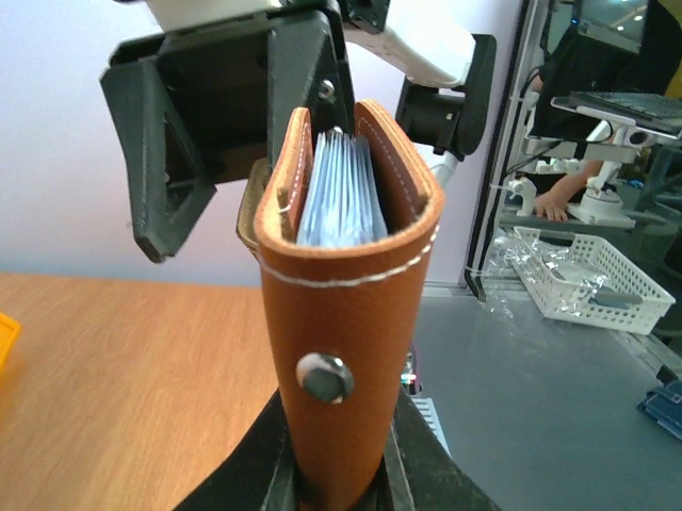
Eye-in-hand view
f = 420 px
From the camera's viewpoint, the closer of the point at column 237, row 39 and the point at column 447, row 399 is the point at column 237, row 39.
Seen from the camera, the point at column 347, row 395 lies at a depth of 4.9 centimeters.
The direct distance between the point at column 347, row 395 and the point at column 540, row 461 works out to 55.3 centimeters.
